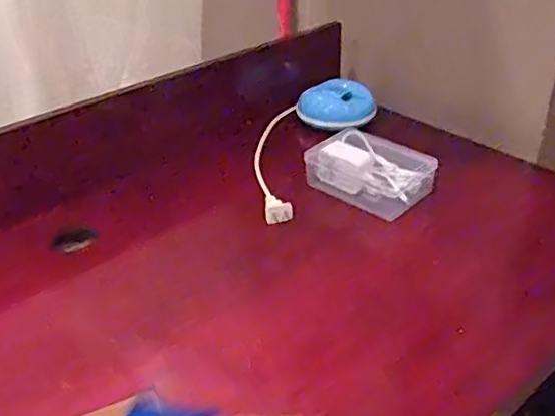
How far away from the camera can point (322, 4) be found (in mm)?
1020

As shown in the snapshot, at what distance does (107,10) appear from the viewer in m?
0.766

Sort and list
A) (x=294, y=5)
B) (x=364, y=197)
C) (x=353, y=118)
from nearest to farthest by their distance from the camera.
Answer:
(x=364, y=197)
(x=353, y=118)
(x=294, y=5)

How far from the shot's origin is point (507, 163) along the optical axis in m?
0.794

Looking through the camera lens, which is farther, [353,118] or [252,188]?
[353,118]

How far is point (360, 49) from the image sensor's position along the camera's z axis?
1.008 metres

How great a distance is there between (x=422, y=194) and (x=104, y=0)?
18.24 inches

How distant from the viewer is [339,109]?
0.856 m

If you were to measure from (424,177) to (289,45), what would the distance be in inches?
13.68

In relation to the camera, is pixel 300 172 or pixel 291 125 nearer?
pixel 300 172

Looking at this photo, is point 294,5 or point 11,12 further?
point 294,5

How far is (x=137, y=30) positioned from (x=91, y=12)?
0.060 m

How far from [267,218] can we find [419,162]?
0.632 ft

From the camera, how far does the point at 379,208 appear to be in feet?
2.244

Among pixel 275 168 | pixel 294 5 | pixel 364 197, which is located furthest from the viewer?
pixel 294 5

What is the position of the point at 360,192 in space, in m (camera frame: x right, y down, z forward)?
(0.095, -0.018, 0.687)

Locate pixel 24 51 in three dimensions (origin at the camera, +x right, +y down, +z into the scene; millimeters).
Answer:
(-311, -192, 739)

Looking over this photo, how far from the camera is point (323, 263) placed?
0.714 meters

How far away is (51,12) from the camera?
0.738m

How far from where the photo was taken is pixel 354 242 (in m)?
0.709

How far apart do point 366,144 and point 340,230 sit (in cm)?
11.7

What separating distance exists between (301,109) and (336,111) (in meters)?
0.052

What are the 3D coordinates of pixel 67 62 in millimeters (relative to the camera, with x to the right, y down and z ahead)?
(-268, -186, 768)
